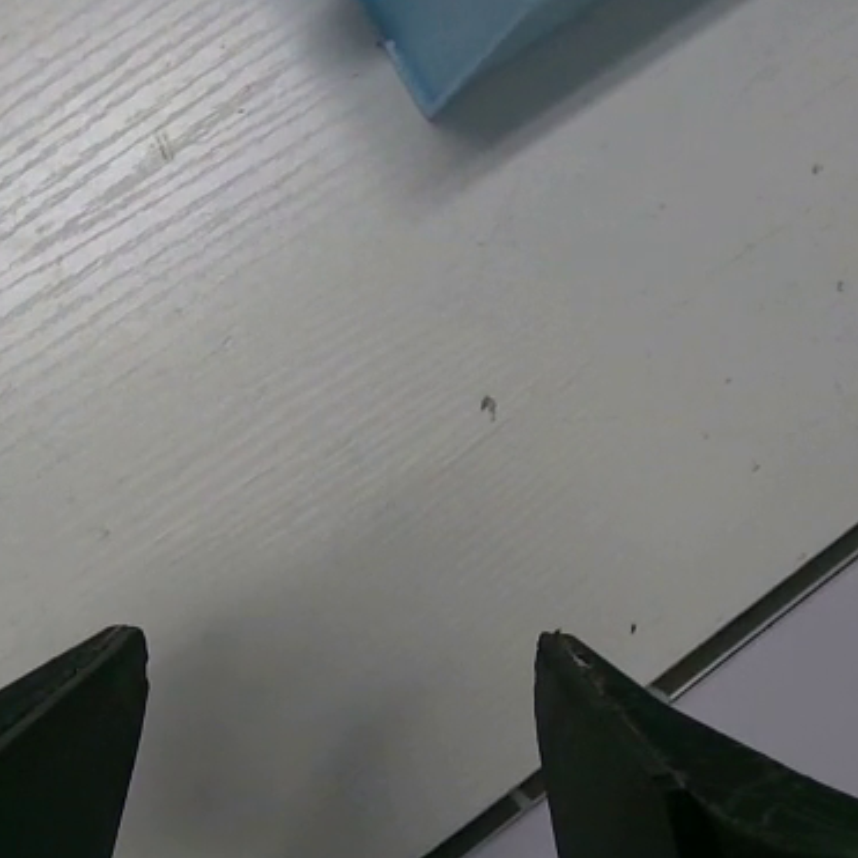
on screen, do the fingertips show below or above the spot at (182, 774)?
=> above
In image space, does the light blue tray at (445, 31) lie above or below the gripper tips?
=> above
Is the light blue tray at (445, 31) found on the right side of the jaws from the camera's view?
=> yep
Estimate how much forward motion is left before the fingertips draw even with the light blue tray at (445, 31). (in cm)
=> around 13.9 centimeters
